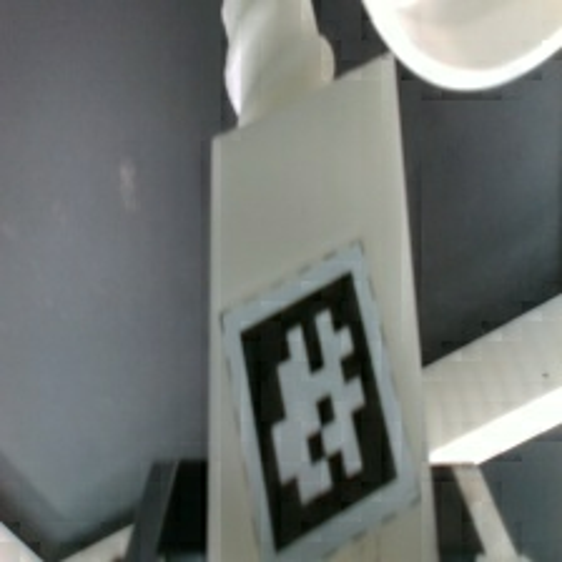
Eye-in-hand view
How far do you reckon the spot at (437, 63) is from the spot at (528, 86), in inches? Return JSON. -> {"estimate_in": 3}
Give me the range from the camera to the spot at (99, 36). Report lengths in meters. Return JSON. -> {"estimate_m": 0.14}
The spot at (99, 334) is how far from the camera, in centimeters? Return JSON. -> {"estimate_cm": 19}
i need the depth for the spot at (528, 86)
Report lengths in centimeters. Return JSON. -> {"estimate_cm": 16}
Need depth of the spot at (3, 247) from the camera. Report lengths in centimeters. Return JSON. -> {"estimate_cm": 17}
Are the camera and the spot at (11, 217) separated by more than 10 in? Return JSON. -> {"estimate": false}
